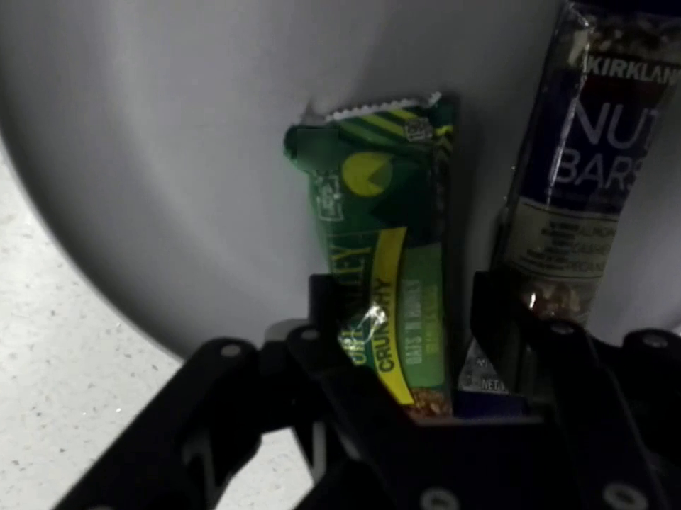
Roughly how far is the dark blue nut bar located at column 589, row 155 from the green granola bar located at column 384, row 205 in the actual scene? 62 millimetres
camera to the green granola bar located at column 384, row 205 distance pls 150 millimetres
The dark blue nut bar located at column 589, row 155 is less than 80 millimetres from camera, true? no
